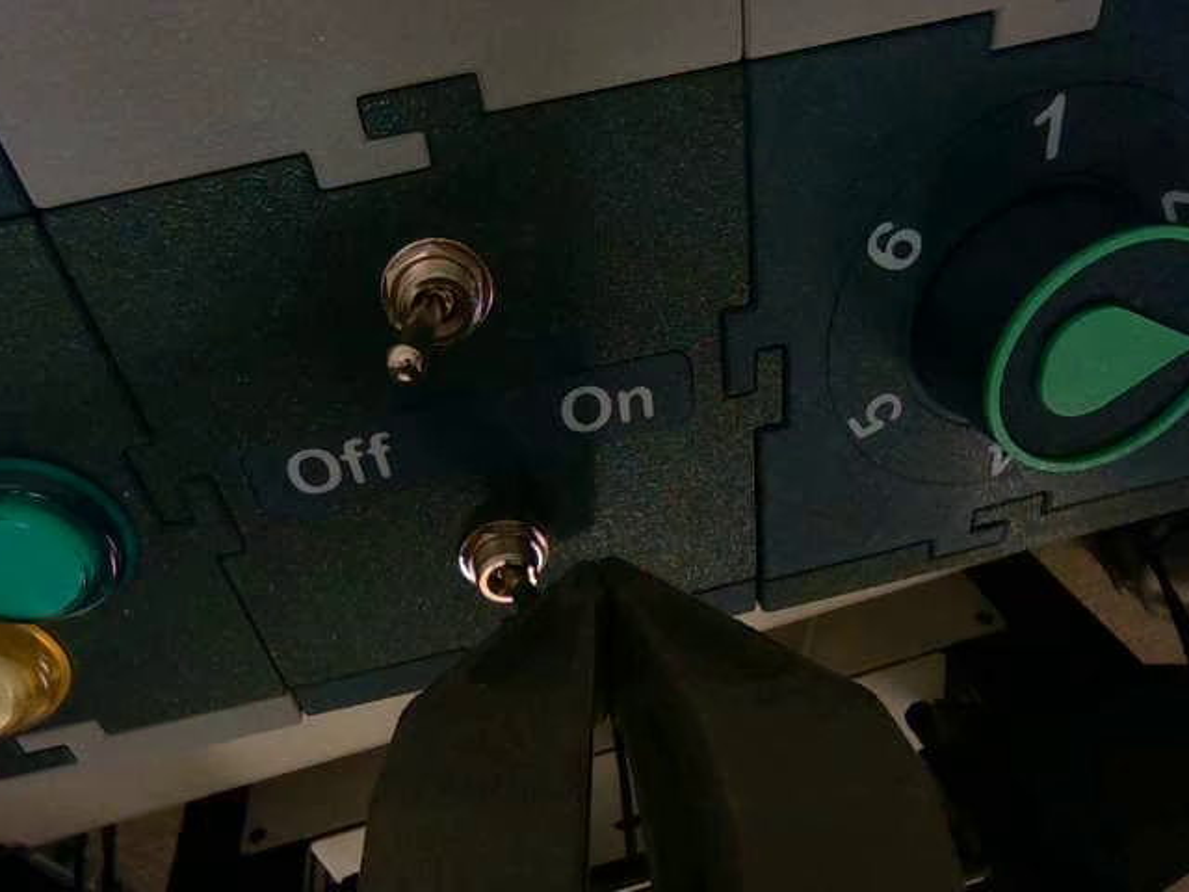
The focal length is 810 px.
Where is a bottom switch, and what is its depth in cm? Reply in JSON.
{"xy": [500, 560], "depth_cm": 14.5}
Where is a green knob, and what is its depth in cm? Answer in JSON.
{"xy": [1126, 363], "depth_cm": 12.4}
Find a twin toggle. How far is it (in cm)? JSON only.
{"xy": [435, 298], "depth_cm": 11.9}
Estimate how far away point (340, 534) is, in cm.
14.4
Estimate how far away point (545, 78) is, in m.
0.109
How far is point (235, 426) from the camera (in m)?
0.130
